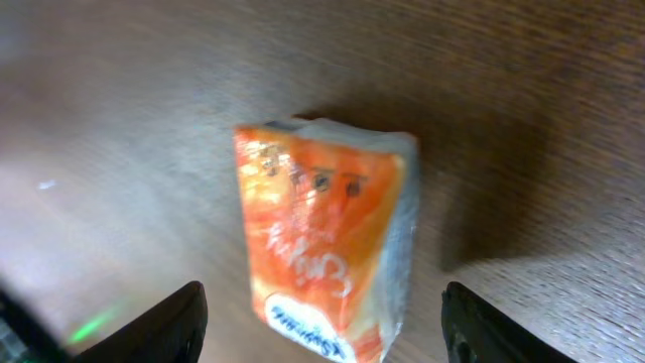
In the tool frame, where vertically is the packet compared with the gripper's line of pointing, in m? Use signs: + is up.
0.038
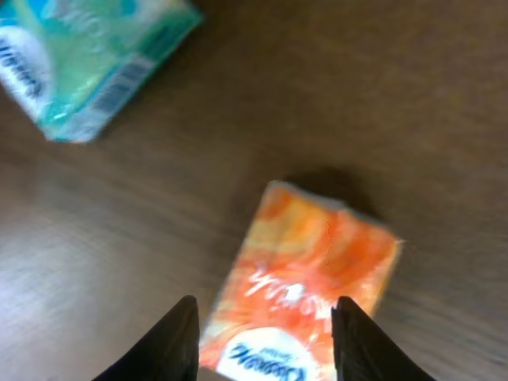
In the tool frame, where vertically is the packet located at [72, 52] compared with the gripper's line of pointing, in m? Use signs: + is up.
0.064
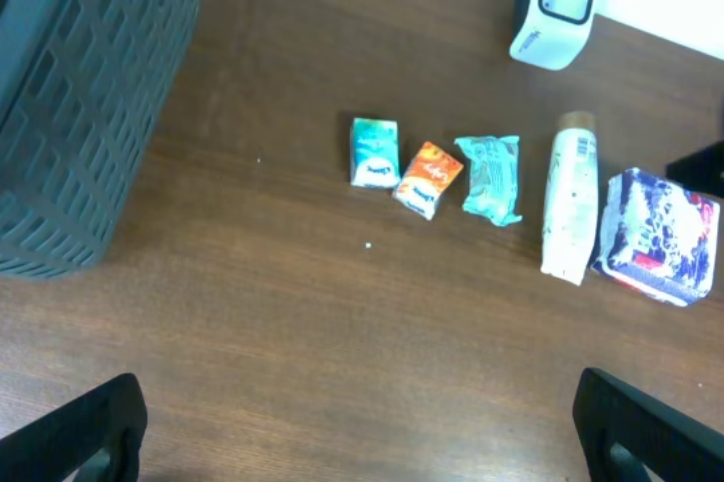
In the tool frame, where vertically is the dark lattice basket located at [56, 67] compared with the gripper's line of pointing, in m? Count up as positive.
0.055
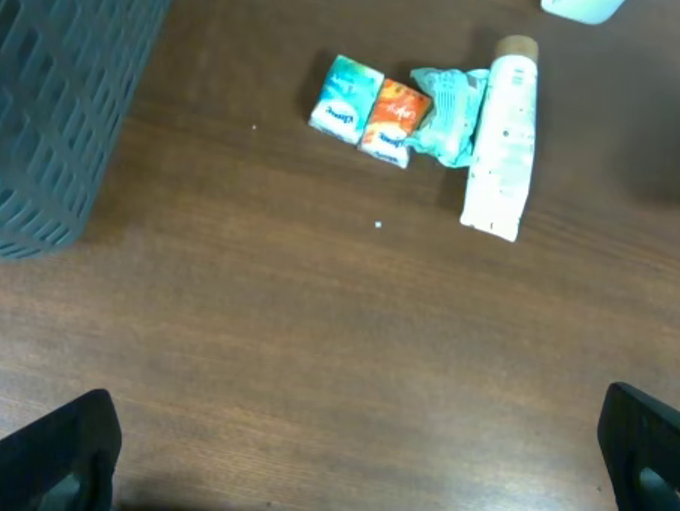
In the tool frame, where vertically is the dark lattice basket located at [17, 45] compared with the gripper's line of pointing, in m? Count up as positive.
0.055
